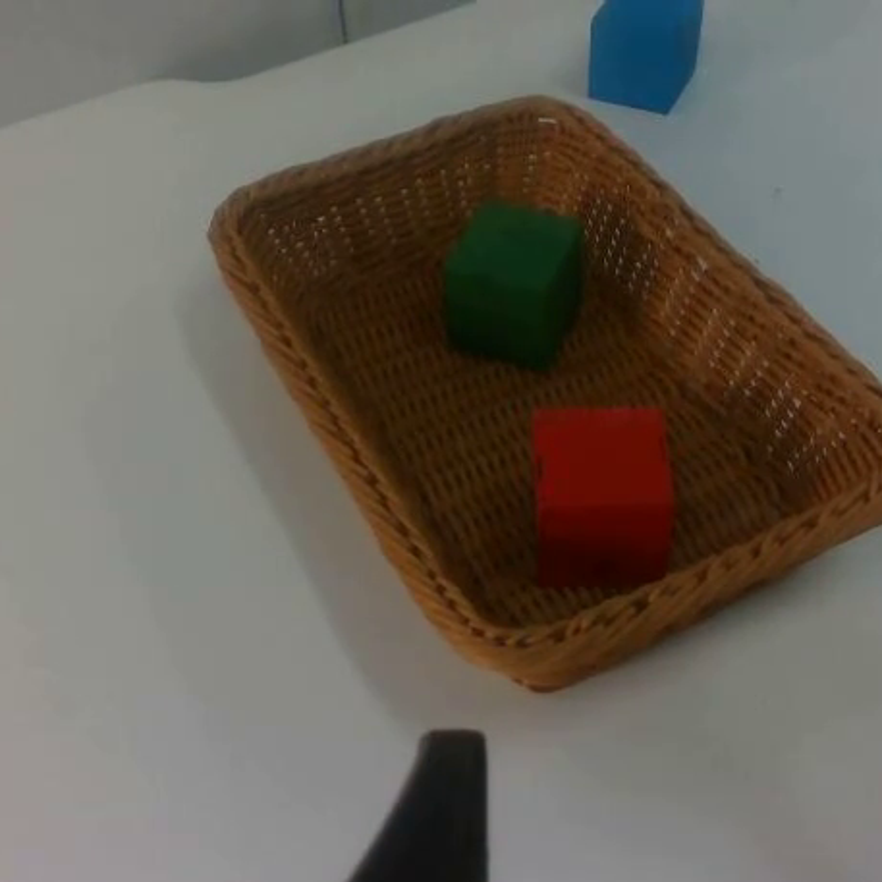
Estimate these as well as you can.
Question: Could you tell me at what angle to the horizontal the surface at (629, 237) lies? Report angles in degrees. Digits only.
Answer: 72

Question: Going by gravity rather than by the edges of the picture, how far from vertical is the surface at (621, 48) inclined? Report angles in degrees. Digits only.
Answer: 0

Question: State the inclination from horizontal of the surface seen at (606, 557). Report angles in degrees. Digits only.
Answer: 89

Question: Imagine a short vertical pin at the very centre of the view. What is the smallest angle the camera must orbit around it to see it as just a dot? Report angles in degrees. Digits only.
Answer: 42

